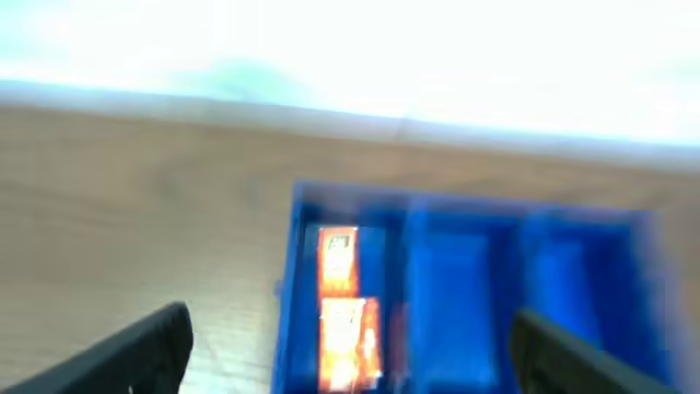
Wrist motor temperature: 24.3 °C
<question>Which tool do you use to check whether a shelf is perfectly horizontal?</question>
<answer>A spirit level</answer>
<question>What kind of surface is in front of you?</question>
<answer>It is a brownish surface that looks like wood.</answer>
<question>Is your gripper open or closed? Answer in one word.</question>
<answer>Open</answer>
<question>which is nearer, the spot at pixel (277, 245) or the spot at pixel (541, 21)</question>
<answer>the spot at pixel (541, 21)</answer>
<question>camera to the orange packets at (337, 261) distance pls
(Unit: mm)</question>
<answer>323 mm</answer>
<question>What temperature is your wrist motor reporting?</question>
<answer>24.3 °C</answer>
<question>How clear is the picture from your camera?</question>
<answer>The picture is quite blurry, and the area along the top is washed out by bright light.</answer>
